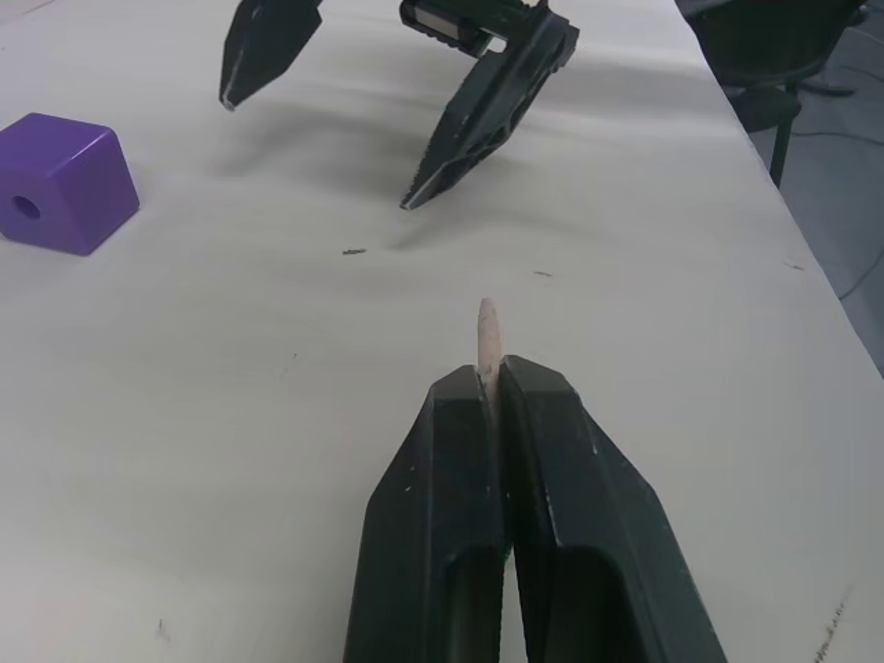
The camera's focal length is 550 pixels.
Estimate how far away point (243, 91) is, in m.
0.182
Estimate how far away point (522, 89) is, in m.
0.178
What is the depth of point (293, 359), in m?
0.145
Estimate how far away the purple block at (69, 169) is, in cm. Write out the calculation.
Physical size ≈ 4.0 cm
Edge pixels: (69, 120), (69, 252)
Size in the image = 252 - 120 = 132 px
Depth = focal length × physical size / size in the image = 550 × 4.0 / 132 = 16.7 cm
